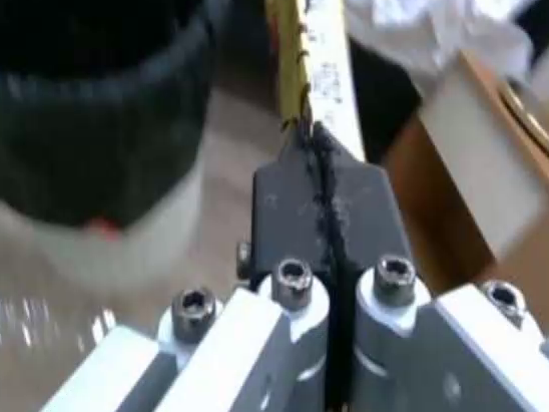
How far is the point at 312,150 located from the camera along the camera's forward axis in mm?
133

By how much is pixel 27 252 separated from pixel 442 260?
3.325ft

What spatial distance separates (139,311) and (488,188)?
2.397ft

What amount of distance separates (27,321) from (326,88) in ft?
2.288

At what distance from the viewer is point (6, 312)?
27.57 inches

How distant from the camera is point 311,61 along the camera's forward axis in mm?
140

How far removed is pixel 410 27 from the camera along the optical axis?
103.3 centimetres

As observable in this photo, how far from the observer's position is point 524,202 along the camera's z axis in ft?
3.189

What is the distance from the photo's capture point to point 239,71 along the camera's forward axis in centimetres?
135.2

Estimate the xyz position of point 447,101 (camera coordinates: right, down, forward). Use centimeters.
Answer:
(41.2, -18.9, 116.6)

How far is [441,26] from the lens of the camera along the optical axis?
107.1 centimetres

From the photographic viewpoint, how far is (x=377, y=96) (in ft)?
4.503

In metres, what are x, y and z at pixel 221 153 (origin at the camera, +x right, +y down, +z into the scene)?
(-0.133, -0.099, 1.209)

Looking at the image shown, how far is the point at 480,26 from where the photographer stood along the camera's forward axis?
124.7 centimetres

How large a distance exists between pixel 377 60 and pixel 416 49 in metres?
0.223

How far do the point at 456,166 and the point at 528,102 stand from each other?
0.218 meters

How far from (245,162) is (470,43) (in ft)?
2.073

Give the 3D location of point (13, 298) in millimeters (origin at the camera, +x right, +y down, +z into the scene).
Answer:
(-383, 100, 717)
